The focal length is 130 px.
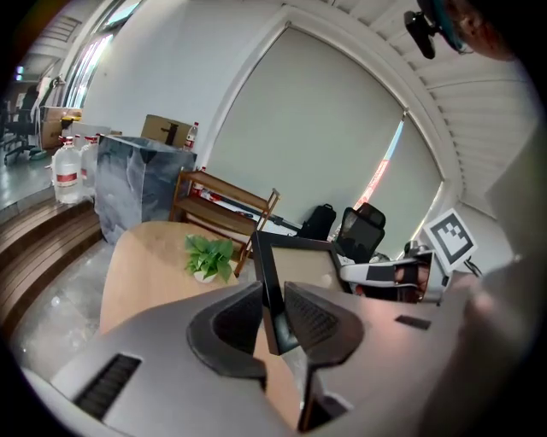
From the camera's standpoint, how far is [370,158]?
124.7 cm

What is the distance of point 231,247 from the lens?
0.474 meters

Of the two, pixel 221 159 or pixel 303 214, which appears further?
pixel 303 214

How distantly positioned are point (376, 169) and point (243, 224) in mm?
1695

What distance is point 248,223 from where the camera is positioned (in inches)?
44.31

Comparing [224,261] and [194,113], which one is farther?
[194,113]

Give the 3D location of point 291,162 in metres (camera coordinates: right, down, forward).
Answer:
(0.190, -0.565, 1.237)

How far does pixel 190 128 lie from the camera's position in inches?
31.73

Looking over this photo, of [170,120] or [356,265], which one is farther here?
[170,120]

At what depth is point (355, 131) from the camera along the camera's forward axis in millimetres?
1122

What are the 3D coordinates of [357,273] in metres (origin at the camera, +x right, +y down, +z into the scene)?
(0.111, 0.073, 0.144)

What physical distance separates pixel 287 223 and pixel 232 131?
1.166 m

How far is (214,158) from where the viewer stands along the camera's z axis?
45.02 inches

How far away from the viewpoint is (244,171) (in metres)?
1.229

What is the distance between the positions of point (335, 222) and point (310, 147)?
0.964 m

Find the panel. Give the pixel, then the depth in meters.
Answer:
(308, 266), 0.137 meters

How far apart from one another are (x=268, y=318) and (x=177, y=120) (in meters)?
1.430

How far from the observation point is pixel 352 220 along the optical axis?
4.079 feet
